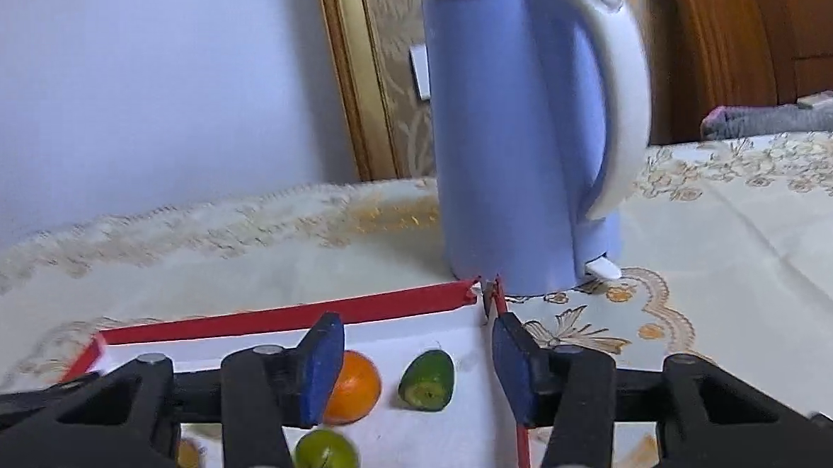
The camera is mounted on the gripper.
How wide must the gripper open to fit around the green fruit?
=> I'd put it at 0.031 meters.
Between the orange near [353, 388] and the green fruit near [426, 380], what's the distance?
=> My estimate is 0.042 meters.
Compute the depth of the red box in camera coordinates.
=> Approximately 0.363 meters.
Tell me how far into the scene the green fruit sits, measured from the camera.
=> 0.283 meters.
